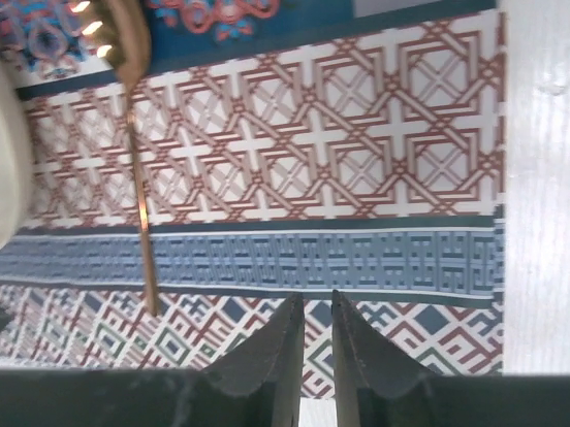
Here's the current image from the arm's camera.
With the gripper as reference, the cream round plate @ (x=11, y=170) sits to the left.
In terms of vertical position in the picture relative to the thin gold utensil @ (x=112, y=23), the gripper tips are further down.
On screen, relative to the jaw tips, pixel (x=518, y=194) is higher.
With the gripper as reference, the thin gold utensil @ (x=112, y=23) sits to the left.
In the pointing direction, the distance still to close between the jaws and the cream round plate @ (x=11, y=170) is 10.5 centimeters.
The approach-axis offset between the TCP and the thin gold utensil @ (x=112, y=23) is 12.4 centimeters.
